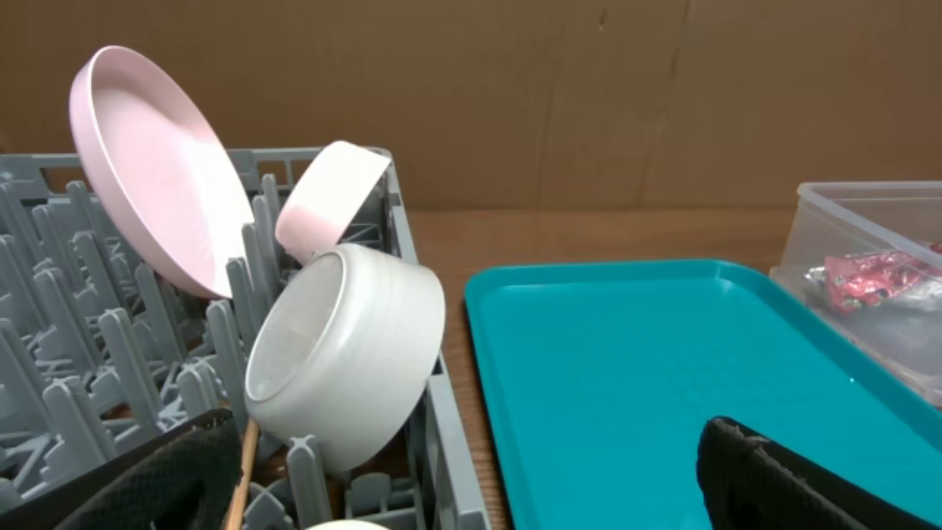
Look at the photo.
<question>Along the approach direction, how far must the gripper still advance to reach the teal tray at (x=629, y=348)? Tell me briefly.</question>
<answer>9.8 in from the fingertips.</answer>
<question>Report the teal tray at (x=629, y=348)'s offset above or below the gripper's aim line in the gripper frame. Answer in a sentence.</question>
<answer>Move the gripper 6.2 in down.</answer>
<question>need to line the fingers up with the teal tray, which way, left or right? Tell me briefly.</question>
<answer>Right, no doubt.</answer>
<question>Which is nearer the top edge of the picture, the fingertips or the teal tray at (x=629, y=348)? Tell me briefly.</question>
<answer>The teal tray at (x=629, y=348) is closer to the top edge than the fingertips.</answer>
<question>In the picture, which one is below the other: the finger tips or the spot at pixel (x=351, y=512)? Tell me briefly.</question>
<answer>In the picture, the spot at pixel (x=351, y=512) is below the finger tips.</answer>
